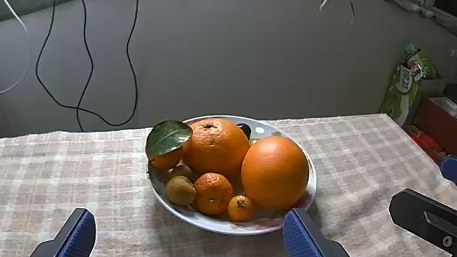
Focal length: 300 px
Operator: How far is the green leaf from where the picture was taken (inches)? A rough figure will do.
Robot: 11 in
Operator: Please tell me how long the green leaf is. [inches] A rough figure will do.
Robot: 2 in
